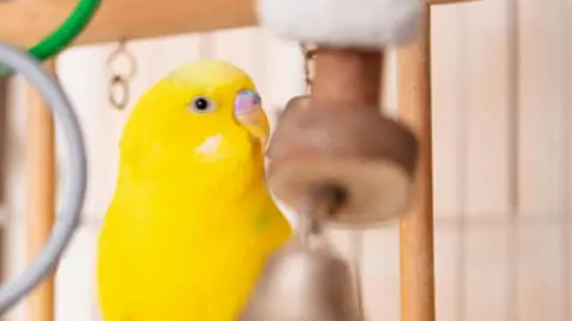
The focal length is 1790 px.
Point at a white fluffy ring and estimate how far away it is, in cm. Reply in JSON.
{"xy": [341, 5], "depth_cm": 32.4}
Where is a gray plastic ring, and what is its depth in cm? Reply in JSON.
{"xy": [63, 214], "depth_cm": 34.6}
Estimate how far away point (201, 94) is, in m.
0.55
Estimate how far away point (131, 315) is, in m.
0.56
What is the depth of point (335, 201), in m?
0.34
